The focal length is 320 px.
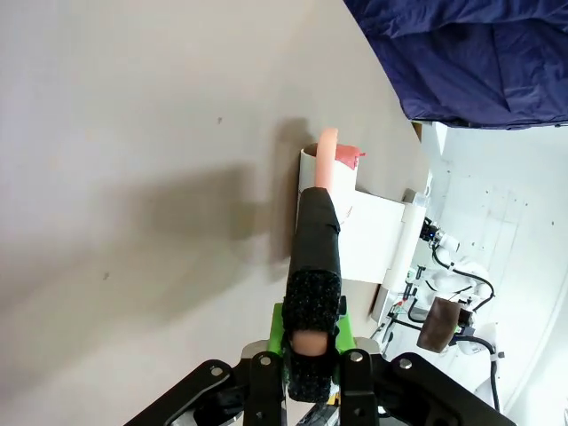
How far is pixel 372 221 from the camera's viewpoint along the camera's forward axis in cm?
35.9

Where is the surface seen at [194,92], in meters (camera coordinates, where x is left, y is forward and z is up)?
(0.044, 0.145, 0.061)

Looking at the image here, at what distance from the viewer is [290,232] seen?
10.77 inches

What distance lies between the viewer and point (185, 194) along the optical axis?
0.528 ft

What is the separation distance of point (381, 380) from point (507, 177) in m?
3.85

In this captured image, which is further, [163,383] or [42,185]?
[163,383]

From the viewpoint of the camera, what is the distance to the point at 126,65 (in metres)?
0.11

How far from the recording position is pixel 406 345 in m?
3.44

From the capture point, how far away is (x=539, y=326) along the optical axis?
2.68m

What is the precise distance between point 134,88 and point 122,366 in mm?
142

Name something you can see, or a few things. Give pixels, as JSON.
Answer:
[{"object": "white roll", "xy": [344, 188]}]

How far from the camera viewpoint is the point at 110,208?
12.5 centimetres

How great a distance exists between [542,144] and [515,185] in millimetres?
620

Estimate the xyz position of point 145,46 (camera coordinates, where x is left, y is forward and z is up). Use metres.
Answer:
(0.058, 0.113, 0.072)

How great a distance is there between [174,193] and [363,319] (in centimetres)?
65.5

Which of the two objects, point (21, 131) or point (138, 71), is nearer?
point (21, 131)

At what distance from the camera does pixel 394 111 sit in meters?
0.46
